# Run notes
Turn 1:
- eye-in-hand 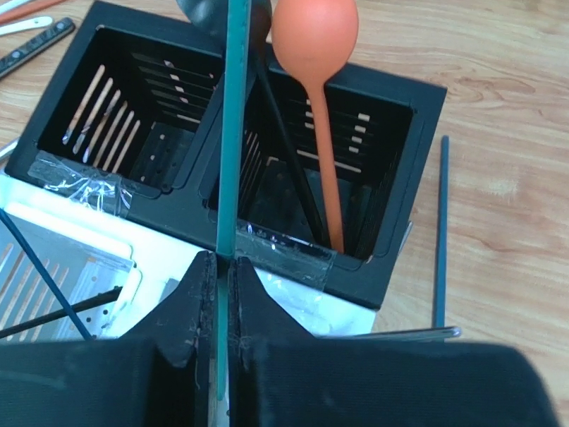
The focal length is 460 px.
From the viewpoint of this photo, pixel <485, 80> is 36.9 centimeters away.
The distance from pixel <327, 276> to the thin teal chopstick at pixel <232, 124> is 9.7 centimeters.
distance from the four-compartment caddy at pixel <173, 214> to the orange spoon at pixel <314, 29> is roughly 10.2 centimeters
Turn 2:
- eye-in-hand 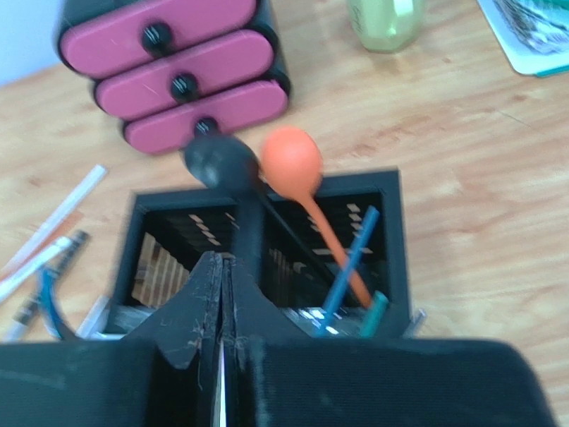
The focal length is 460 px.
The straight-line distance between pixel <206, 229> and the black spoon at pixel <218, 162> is 9.9 centimeters.
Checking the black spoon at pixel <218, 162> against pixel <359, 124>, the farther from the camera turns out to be pixel <359, 124>.
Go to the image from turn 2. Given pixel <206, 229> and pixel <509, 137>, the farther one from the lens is pixel <509, 137>.
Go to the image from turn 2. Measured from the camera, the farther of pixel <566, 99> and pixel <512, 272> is pixel <566, 99>.
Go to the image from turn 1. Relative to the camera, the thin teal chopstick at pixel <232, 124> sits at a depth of 11.3 centimeters.
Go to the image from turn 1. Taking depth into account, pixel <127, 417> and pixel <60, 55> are 42.6 centimeters apart.
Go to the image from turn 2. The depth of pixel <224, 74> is 44.4 centimeters.
